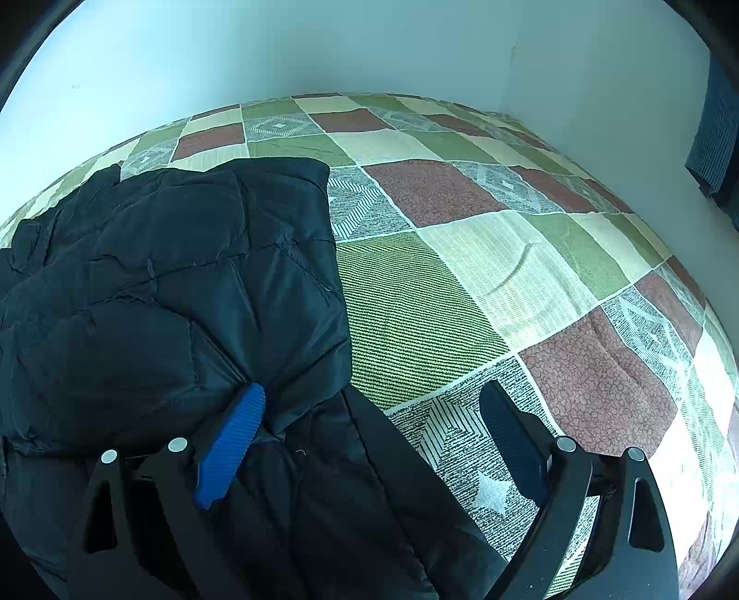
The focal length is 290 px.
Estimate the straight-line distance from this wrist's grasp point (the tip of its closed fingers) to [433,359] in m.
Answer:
0.03

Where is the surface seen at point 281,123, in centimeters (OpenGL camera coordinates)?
(-12.7, 26.1, -31.9)

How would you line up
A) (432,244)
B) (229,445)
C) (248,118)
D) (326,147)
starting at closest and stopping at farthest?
(229,445)
(432,244)
(326,147)
(248,118)

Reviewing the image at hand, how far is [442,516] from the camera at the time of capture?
7.7cm

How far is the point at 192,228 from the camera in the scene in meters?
0.12

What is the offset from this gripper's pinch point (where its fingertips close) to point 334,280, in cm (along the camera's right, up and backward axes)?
(-1.9, 5.0, -0.2)

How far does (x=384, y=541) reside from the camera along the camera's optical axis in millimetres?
70

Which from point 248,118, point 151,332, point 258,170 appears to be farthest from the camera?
point 248,118

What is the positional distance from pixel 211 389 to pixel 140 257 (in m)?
0.08

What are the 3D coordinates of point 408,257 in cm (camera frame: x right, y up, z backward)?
(2.2, 3.3, -17.4)

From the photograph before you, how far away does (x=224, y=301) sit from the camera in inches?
4.45

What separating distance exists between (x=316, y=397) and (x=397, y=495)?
4.9 cm

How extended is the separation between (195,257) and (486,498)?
0.17m

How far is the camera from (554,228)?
8.89 inches

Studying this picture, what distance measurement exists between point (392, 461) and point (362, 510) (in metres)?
0.02

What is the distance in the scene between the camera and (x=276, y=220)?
0.451ft

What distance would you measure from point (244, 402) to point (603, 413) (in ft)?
0.59

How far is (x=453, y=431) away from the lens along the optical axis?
0.11m

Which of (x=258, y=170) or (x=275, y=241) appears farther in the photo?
(x=258, y=170)

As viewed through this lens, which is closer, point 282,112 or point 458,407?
point 458,407

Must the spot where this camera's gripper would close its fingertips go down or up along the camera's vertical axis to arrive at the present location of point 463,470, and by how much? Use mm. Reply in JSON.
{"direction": "down", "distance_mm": 30}

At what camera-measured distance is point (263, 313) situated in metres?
0.12

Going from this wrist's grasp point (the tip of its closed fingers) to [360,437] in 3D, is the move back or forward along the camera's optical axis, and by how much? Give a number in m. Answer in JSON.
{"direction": "back", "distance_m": 0.030}

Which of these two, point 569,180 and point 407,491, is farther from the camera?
point 569,180

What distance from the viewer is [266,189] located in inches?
5.73

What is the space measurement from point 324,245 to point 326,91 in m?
0.56

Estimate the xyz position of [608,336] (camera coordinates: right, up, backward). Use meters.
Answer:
(0.166, -0.019, -0.149)
